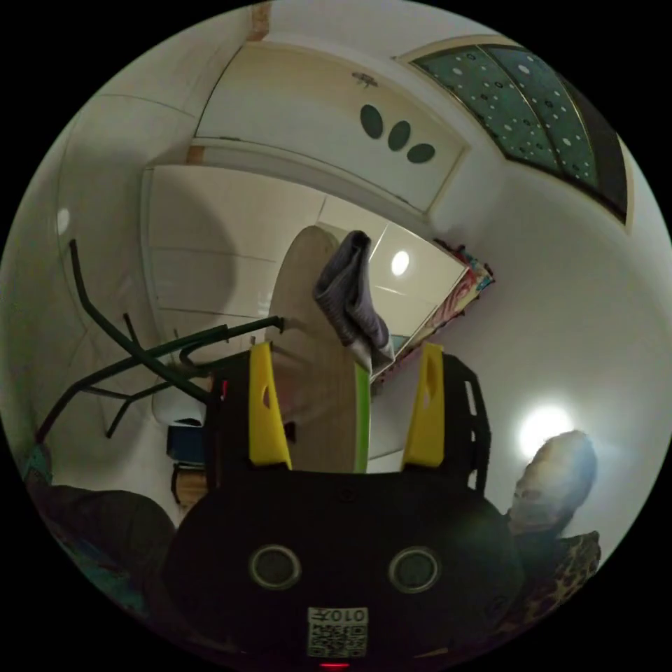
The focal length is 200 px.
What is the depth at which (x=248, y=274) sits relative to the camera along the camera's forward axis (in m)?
1.18

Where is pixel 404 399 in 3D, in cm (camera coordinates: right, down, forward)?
(117.4, 103.4, 334.1)

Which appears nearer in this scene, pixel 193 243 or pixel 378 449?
pixel 193 243

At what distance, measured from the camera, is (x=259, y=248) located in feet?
3.53

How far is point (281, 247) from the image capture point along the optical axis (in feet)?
3.65

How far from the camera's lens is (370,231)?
1.16m

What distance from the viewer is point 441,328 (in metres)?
2.38

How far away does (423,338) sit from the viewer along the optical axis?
246.6 centimetres

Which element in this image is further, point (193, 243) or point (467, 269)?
point (467, 269)

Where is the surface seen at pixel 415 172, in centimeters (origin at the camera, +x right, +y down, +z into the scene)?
(70.5, -157.3, 133.8)

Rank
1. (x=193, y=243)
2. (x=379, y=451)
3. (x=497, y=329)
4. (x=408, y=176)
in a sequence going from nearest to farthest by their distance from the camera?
(x=193, y=243), (x=408, y=176), (x=497, y=329), (x=379, y=451)

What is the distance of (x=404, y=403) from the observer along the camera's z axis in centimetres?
336.4

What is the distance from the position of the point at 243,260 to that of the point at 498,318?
2626 millimetres

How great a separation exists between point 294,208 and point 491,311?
2364 mm

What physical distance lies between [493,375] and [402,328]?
1.29 m

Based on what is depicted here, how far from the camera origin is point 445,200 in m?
1.59

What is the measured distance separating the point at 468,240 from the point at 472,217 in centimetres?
34.5

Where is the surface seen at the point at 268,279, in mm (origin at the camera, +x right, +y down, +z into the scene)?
(-485, -422, 1248)

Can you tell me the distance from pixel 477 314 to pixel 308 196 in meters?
2.32

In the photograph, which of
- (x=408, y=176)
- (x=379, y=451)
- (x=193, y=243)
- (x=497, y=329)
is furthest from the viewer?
(x=379, y=451)

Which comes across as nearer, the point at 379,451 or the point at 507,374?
the point at 507,374

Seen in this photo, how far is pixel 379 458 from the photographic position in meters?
3.11

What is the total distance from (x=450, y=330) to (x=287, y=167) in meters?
2.65
